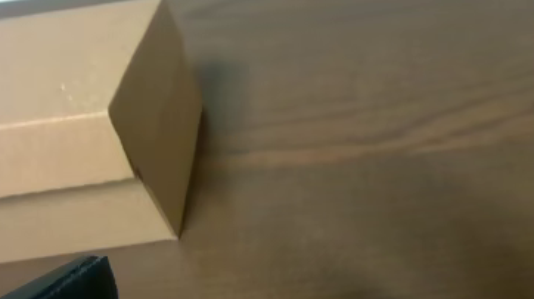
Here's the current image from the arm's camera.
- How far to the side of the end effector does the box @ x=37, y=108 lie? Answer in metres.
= 0.149 to the left
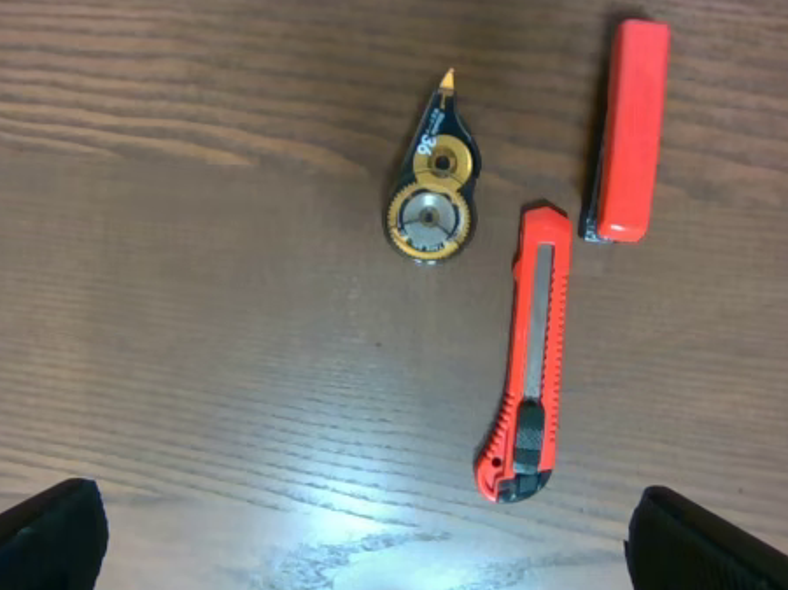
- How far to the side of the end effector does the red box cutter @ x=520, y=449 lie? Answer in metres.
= 0.078 to the right
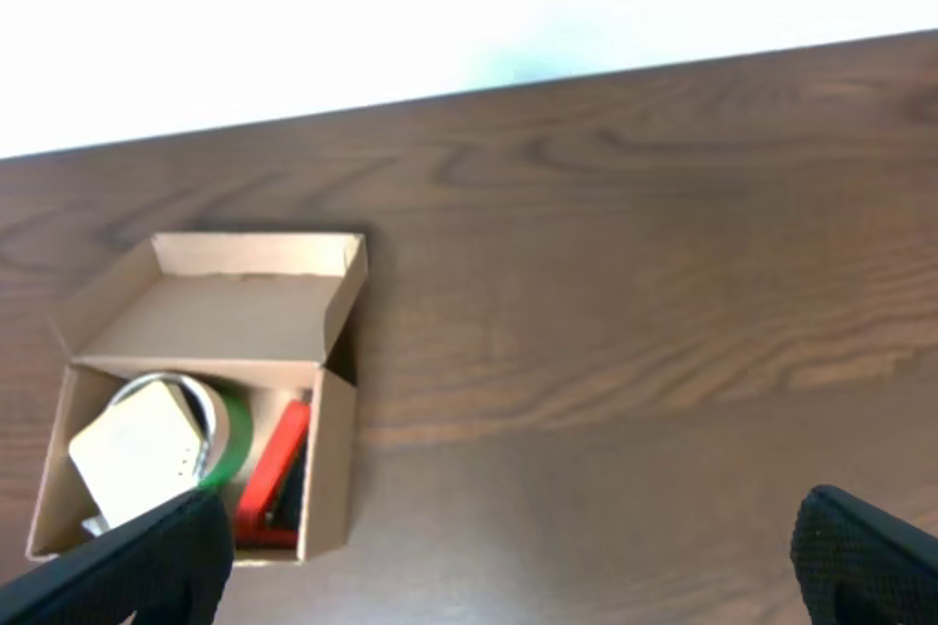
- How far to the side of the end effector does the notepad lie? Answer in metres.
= 0.269 to the left
